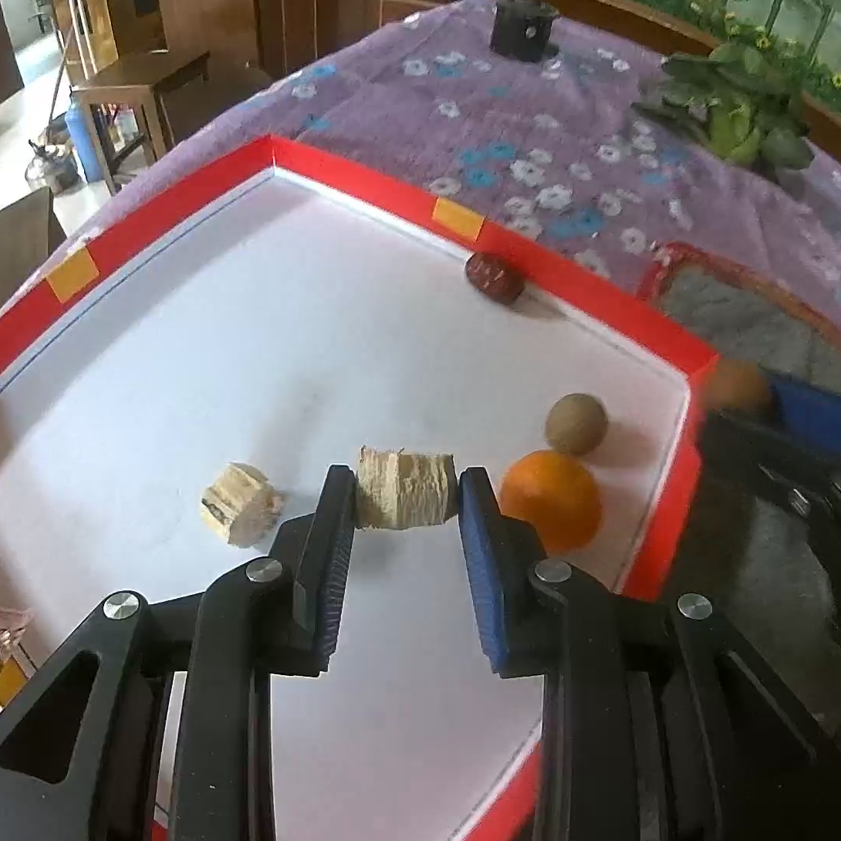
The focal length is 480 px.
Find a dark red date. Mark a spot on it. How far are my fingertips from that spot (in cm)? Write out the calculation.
Where the fingertips would meet: at (404, 494), depth ≈ 13.1 cm
Dark red date: at (494, 276), depth ≈ 20.1 cm
Forward = object depth - fingertip depth = 20.1 - 13.1 = 7.0 cm
Right of the fingertips ≈ 3.9 cm
Down from the fingertips ≈ -7.5 cm
Total distance = sqrt(forward^2 + right^2 + down^2) = sqrt(7.0^2 + 3.9^2 + (-7.5)^2) = 11.0 cm
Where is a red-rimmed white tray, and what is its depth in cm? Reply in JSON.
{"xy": [572, 274], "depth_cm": 19.3}
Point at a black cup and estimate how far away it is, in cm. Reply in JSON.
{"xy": [522, 26], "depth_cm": 37.4}
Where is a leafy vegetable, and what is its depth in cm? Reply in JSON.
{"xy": [737, 113], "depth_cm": 29.8}
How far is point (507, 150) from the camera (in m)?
0.296
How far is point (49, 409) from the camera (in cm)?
16.0
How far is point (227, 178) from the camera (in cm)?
23.3
